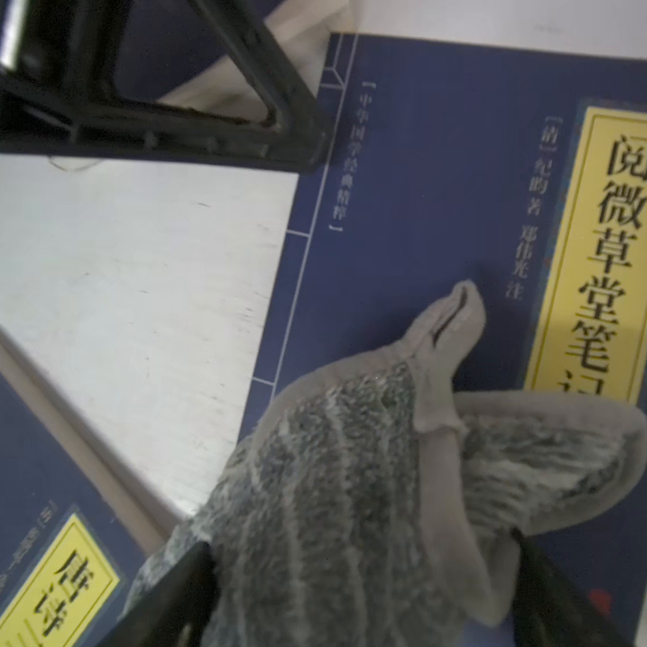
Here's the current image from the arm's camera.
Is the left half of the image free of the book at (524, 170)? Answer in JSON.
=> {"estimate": "yes"}
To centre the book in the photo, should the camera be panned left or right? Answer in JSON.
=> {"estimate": "right"}
